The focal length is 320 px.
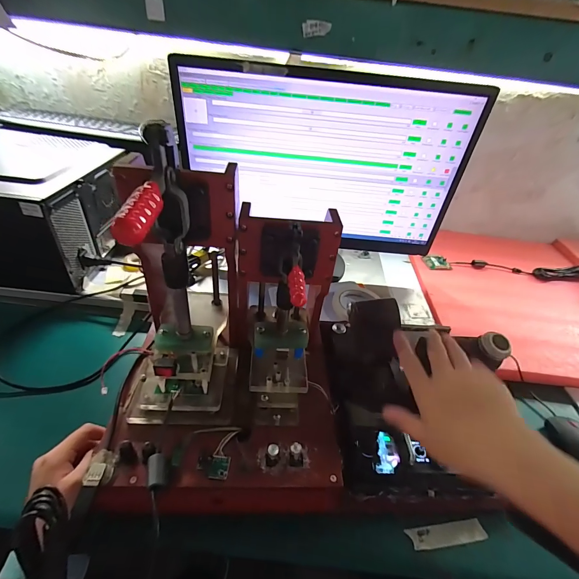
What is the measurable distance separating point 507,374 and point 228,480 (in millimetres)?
475

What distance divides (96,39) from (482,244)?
1030 millimetres

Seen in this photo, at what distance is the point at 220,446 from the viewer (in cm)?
33.5

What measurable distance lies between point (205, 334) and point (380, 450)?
23.9 cm

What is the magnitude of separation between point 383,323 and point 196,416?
26.4cm

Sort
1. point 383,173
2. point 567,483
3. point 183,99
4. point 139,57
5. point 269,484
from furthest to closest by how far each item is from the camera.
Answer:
point 139,57
point 383,173
point 183,99
point 269,484
point 567,483

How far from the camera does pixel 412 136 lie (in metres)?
0.527

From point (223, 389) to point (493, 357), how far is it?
12.18 inches

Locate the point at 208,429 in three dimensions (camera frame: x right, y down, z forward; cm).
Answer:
(-8.8, 15.4, 34.8)

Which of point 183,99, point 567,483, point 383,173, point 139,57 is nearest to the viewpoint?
point 567,483

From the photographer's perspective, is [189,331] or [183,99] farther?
[183,99]

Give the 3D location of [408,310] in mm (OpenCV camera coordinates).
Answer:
(237, 41, 628)

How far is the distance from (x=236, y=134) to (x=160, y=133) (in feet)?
1.152

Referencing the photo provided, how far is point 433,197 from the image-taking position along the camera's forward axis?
1.929 feet

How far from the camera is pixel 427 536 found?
35.6 centimetres

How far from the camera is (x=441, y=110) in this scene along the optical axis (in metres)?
0.498

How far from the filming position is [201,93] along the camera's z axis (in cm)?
49.9

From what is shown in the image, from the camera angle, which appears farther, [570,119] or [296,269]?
[570,119]

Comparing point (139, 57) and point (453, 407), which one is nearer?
point (453, 407)

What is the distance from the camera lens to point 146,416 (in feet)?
1.159

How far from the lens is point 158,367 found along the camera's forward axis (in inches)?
12.67

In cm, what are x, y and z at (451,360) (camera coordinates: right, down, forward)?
(16.2, 7.1, 31.7)

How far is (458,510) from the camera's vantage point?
1.230ft
